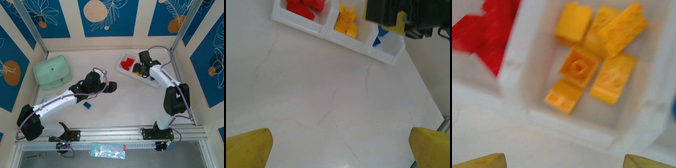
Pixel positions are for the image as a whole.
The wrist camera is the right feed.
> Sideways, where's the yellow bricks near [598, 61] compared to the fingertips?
Best guess: 0.033 metres to the right.
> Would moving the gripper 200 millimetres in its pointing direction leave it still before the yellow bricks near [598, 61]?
No.
